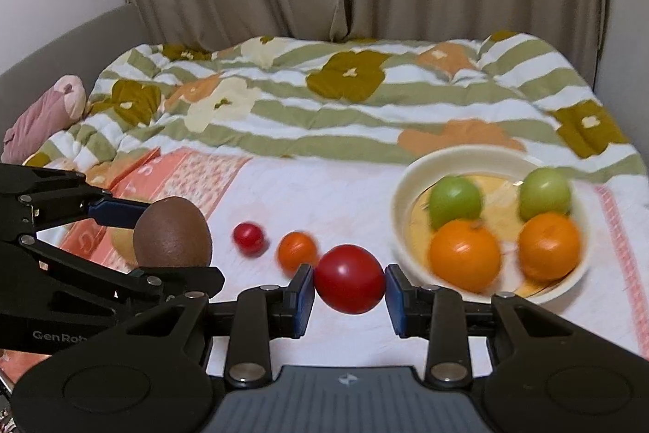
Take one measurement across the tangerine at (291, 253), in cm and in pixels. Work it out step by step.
True span ≈ 4.0 cm
Opposite edges: (276, 261), (316, 242)
Span in the image = √((316 − 276)² + (261 − 242)²) = 44 px
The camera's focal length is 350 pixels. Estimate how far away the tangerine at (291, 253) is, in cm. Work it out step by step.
Depth = focal length × true span ÷ span in the image = 350 × 4.0 ÷ 44 = 31.8 cm
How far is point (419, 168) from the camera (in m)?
0.352
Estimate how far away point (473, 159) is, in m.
0.364
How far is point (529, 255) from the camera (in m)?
0.250
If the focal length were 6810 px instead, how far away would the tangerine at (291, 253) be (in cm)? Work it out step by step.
Depth = focal length × true span ÷ span in the image = 6810 × 4.0 ÷ 44 = 619.1 cm
